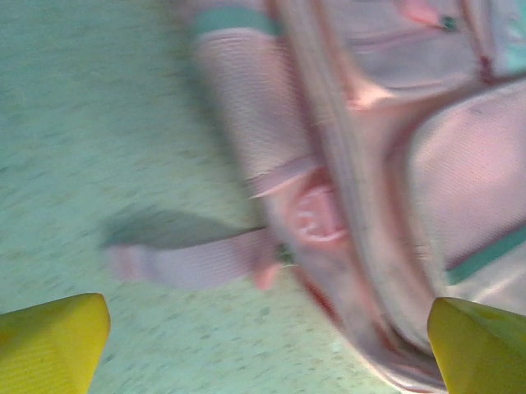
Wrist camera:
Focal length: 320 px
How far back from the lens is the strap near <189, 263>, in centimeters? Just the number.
19.4
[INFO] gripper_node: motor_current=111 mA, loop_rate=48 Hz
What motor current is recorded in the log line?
111 mA
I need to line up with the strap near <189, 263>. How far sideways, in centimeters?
4.8 left
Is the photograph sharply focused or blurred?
Somewhat blurred
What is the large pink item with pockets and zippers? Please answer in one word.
Backpack
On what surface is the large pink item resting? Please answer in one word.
Floor
